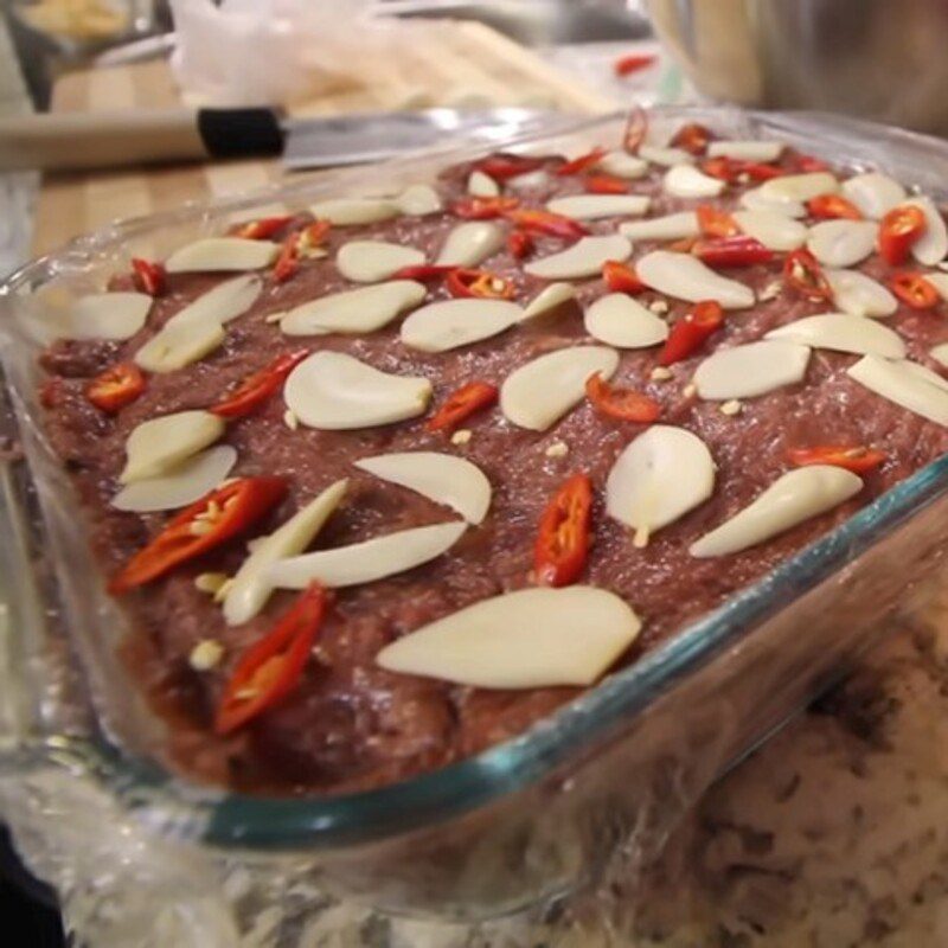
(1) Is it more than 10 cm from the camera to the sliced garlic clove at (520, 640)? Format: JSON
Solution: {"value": true}
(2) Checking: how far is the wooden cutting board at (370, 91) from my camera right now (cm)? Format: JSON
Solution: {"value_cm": 50}
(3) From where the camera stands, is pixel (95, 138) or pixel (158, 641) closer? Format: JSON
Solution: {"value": "pixel (158, 641)"}
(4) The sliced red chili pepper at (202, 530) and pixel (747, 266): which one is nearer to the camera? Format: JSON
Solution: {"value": "sliced red chili pepper at (202, 530)"}
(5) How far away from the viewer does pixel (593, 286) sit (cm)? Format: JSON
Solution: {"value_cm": 30}
